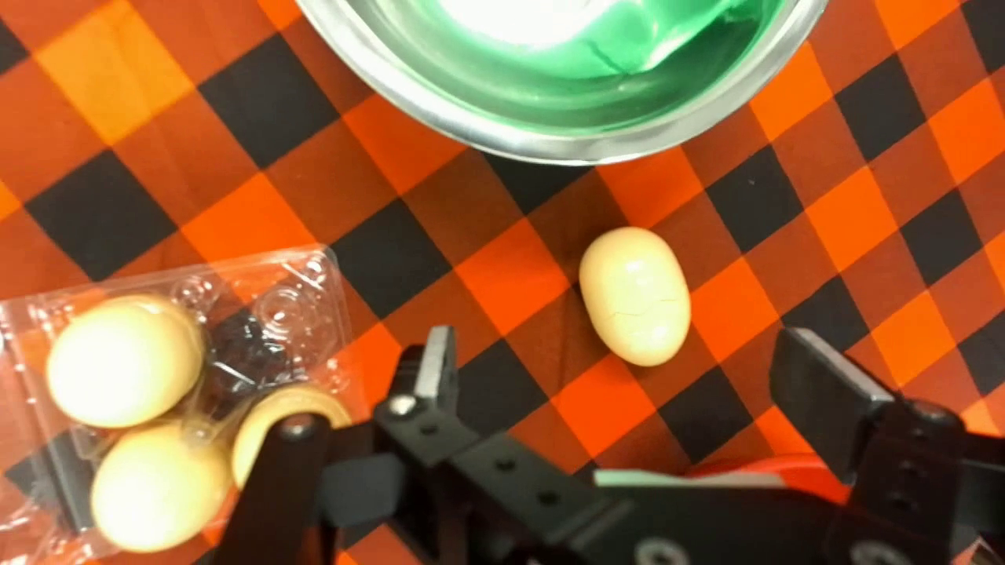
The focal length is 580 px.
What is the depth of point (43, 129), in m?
0.224
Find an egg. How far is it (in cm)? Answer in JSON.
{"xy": [635, 297], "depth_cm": 23.6}
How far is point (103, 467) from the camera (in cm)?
20.3
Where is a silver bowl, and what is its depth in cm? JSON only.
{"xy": [550, 150], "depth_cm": 18.9}
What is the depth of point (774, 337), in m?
0.299
